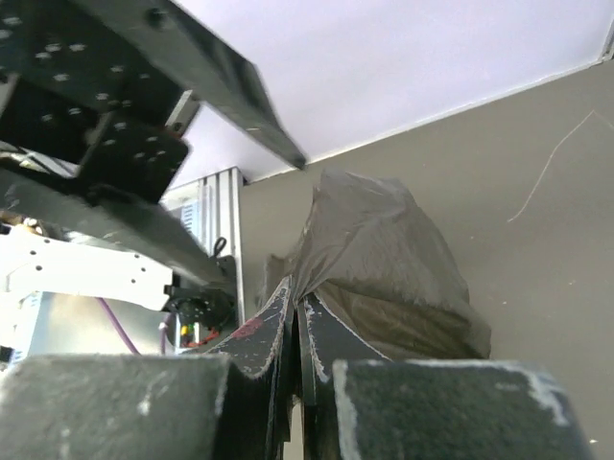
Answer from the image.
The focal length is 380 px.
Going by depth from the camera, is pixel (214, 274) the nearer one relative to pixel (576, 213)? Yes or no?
Yes.
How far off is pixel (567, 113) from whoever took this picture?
I'd say 599 millimeters.
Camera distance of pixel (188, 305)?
The camera is 516 millimeters from pixel (188, 305).
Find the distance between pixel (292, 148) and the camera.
About 162 millimeters.
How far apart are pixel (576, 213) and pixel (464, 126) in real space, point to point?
roughly 230 millimeters
